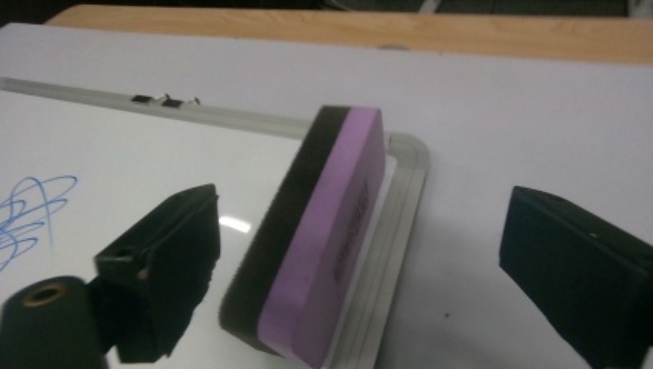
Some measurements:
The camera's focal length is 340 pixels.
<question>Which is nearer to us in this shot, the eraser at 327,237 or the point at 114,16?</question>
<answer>eraser at 327,237</answer>
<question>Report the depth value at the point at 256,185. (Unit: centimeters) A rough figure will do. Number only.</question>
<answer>20</answer>
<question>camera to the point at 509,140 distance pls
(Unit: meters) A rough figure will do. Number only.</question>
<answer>0.20</answer>
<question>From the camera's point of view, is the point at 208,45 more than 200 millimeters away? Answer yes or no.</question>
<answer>yes</answer>
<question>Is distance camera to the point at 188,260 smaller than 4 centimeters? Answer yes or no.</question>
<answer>no</answer>
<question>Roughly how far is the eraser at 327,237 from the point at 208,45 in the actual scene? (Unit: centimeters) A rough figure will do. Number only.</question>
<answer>30</answer>
